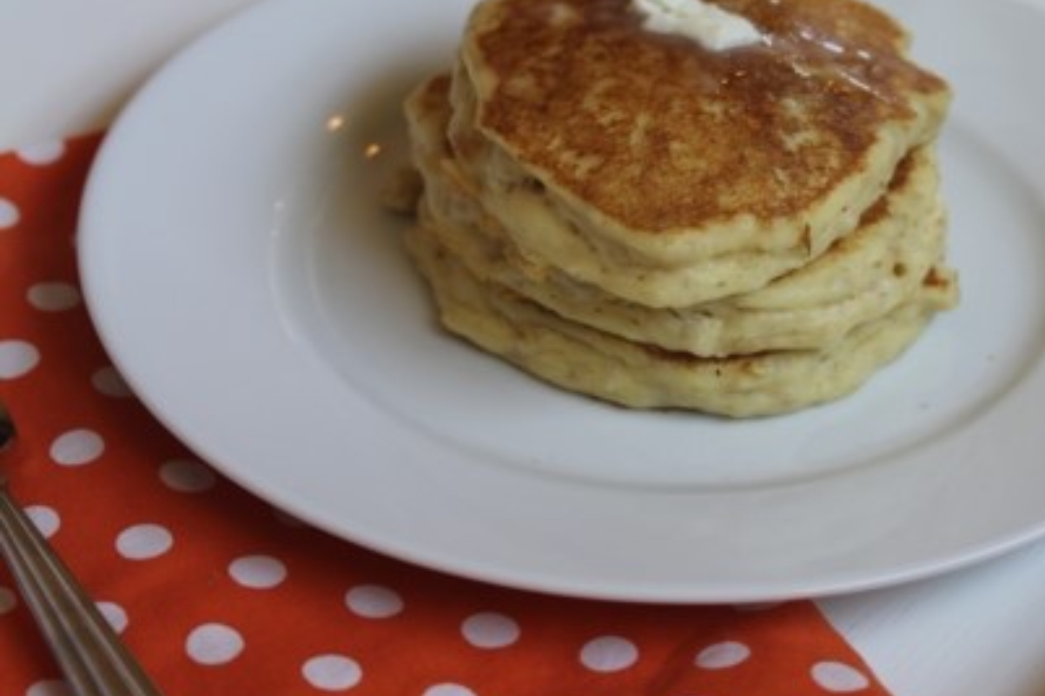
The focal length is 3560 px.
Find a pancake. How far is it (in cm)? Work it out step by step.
Location: (681, 183)
Endpoints: (410, 136), (942, 230)
Size in the image = sqrt((942 - 410)^2 + (230 - 136)^2) = 540 px
True size ≈ 9.1 cm
Depth = focal length * true size / size in the image = 3560 * 9.1 / 540 = 60.0 cm
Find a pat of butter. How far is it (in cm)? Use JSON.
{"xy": [694, 19], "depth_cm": 61.5}
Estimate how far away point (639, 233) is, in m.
0.578
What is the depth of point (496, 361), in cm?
61.2
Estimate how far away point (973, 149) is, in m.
0.656
